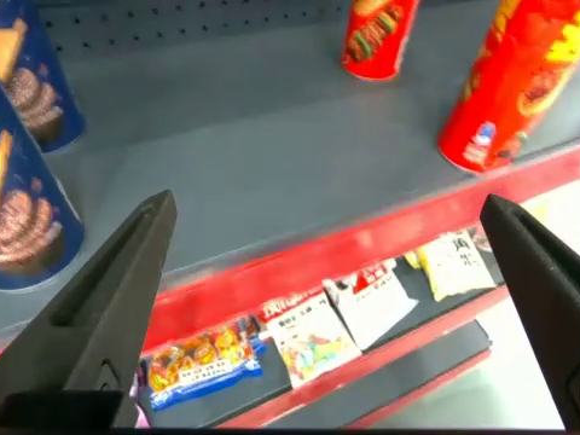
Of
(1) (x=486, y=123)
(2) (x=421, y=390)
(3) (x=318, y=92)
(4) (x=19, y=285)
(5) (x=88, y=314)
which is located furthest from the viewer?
(2) (x=421, y=390)

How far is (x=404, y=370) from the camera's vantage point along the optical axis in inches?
40.64

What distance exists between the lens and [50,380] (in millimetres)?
65

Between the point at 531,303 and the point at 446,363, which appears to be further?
the point at 446,363

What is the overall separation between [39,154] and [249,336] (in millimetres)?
492

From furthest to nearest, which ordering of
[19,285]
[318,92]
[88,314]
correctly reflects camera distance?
[318,92] > [19,285] > [88,314]

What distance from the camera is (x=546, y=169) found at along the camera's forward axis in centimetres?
34.9

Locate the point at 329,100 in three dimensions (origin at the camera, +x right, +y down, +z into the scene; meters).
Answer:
(0.039, -0.114, 0.387)

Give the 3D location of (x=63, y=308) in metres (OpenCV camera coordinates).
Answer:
(-0.046, 0.019, 0.080)

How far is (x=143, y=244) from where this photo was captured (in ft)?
0.323

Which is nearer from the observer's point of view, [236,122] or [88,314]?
[88,314]

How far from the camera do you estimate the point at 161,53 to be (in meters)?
0.428

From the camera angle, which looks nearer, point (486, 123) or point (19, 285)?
point (19, 285)

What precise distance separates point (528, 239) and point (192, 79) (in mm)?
368

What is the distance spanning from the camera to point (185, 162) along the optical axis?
320 millimetres

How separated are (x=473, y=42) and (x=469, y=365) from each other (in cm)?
92.0

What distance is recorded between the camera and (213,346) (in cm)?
60.4

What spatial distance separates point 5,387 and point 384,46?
16.00 inches

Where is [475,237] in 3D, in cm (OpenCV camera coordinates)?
(38.3, 4.2, 79.1)

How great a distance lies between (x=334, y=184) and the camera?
311mm

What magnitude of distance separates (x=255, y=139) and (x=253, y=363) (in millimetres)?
387

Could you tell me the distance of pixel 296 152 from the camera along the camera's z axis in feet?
1.096
